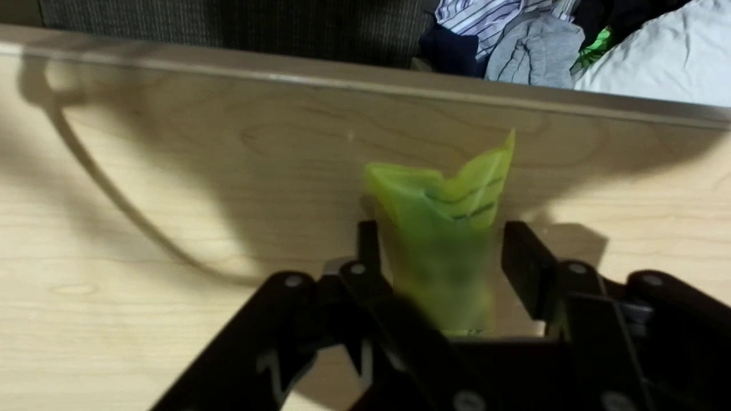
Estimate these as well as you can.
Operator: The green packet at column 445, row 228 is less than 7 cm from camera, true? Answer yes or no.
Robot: No.
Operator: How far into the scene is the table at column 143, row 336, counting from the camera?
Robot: 19.2 cm.
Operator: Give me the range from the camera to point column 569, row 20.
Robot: 73.3 cm.
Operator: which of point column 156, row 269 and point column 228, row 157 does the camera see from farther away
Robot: Point column 156, row 269.
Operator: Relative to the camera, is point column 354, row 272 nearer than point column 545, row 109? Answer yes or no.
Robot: Yes.
